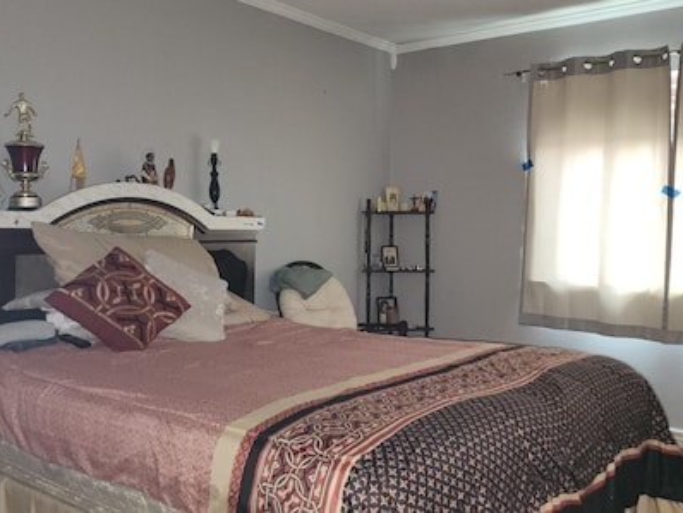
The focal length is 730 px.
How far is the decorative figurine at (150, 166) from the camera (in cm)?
341.8
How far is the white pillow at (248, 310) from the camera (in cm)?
345.7
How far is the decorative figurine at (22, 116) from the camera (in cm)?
289.6
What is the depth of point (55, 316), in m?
2.708
